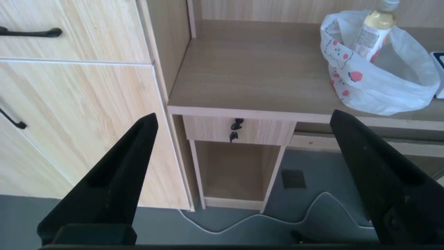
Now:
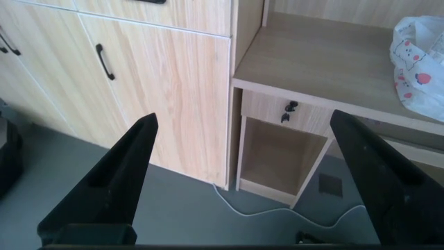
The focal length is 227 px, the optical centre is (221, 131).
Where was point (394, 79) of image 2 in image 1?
[330, 77]
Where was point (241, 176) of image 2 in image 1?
[205, 195]
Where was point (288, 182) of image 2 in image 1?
[254, 190]
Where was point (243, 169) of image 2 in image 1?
[205, 187]
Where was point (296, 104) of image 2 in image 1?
[242, 120]
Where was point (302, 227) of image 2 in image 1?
[275, 230]
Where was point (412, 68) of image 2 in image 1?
[344, 67]
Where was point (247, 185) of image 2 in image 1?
[213, 201]
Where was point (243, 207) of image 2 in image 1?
[214, 225]
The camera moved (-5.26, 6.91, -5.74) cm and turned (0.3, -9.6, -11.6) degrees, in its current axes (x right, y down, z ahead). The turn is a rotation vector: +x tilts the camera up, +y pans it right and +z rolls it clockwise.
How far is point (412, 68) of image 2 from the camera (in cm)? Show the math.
Match in image 1: (344, 67)
Lens distortion: small
Without the rotation = (344, 67) rotated by (-0.3, 9.6, 11.6) degrees = (410, 94)
Parallax in y = 94 − 68 = 26 px
Pixels from centre = 94 − 131 = -37 px
Depth = (focal length × move down − pixels from centre × move ahead) ÷ parallax = (227 × 6.91 − (-37) × (-5.74)) ÷ 26 = (1568.57 − 212.38) ÷ 26 = 1356.19 ÷ 26 = 52.2 cm
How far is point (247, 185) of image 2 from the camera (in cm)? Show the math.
Match in image 1: (213, 201)
Lens distortion: small
Without the rotation = (213, 201) rotated by (-0.3, 9.6, 11.6) degrees = (237, 203)
Parallax in y = 203 − 185 = 18 px
Pixels from centre = 203 − 131 = 72 px
Depth = (focal length × move down − pixels from centre × move ahead) ÷ parallax = (227 × 6.91 − 72 × (-5.74)) ÷ 18 = (1568.57 − (-413.28)) ÷ 18 = 1981.85 ÷ 18 = 110.1 cm
